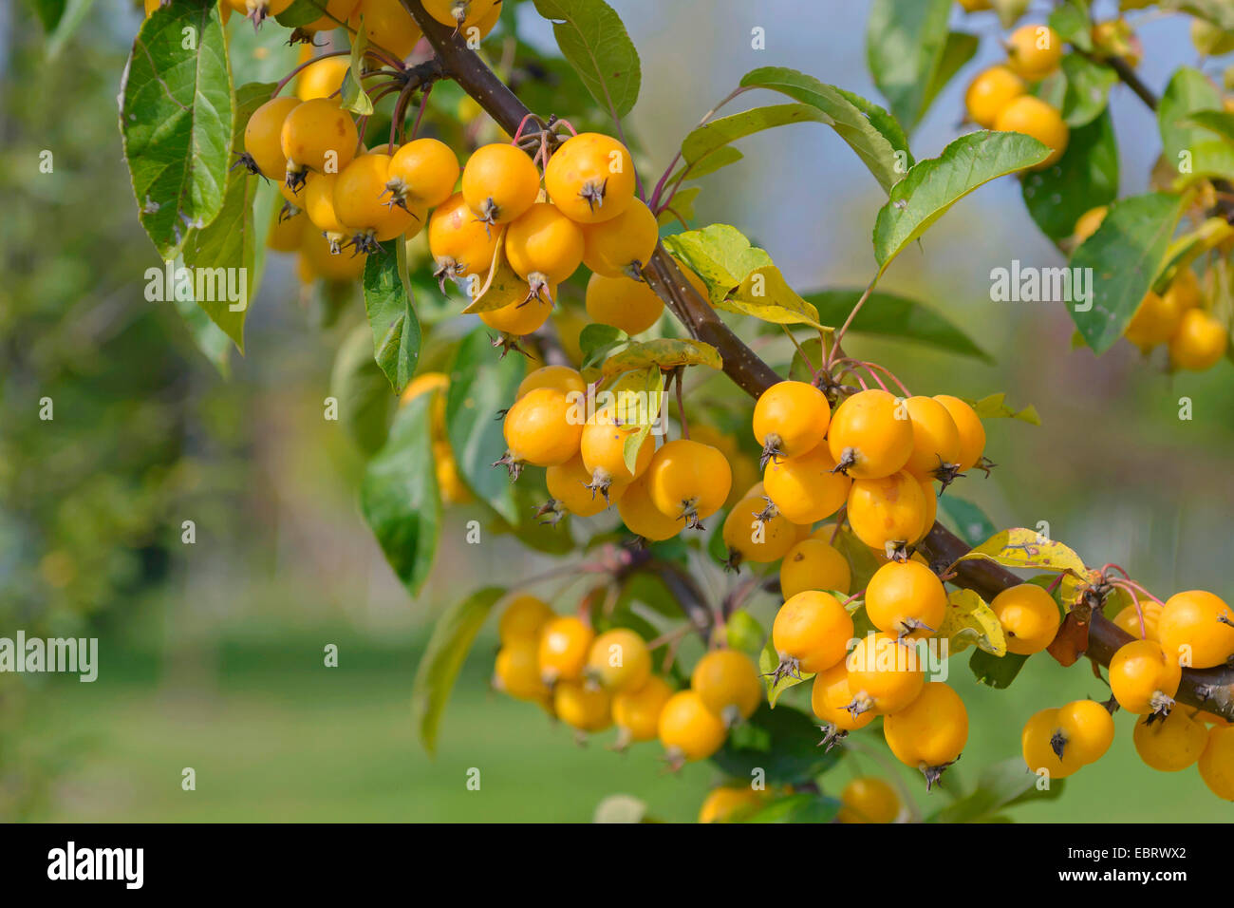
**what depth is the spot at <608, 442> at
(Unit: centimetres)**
32.9cm

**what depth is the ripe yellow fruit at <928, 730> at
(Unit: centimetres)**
33.4cm

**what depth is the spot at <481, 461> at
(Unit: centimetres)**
53.7cm

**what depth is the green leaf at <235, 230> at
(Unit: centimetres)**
39.6cm

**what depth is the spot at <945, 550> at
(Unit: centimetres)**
35.6cm

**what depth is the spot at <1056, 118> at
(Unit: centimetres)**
52.7cm

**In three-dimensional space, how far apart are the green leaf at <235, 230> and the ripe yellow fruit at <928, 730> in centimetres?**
22.6cm

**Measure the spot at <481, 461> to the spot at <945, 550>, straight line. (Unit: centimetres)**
22.5cm

